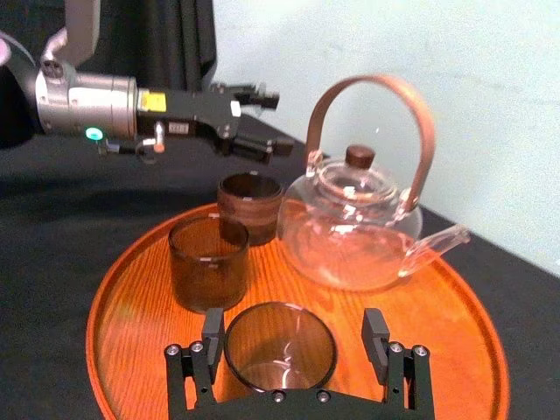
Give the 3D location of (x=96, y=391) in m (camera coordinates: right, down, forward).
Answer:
(-0.111, 0.106, 0.205)

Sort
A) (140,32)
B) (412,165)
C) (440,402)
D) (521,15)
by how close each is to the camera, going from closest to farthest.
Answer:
(440,402)
(521,15)
(412,165)
(140,32)

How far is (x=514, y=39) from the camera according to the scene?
15.19 inches

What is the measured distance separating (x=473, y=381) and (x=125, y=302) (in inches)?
11.10

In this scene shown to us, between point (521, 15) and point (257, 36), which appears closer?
point (521, 15)

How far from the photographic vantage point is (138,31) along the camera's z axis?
909 millimetres

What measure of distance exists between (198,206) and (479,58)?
39.6 centimetres

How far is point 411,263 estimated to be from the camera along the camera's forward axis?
1.017 ft

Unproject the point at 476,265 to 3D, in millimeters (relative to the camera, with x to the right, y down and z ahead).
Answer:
(222, 57, 390)

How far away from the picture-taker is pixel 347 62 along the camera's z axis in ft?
1.931

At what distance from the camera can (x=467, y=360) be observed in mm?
270

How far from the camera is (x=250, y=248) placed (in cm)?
37.6

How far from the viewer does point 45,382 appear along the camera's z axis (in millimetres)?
229

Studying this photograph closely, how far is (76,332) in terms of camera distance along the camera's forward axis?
265 mm

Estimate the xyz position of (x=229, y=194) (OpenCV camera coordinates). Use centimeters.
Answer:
(-5.3, -2.1, 35.1)

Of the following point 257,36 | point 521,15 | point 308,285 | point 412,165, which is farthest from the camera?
point 257,36

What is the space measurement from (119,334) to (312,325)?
0.152 meters

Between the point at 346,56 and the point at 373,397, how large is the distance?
0.535 meters

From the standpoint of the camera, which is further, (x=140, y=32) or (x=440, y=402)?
(x=140, y=32)

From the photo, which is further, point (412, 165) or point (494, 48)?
point (412, 165)

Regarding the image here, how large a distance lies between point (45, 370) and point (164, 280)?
0.359ft

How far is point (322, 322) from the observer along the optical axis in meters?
0.214

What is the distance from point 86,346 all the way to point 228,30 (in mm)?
868
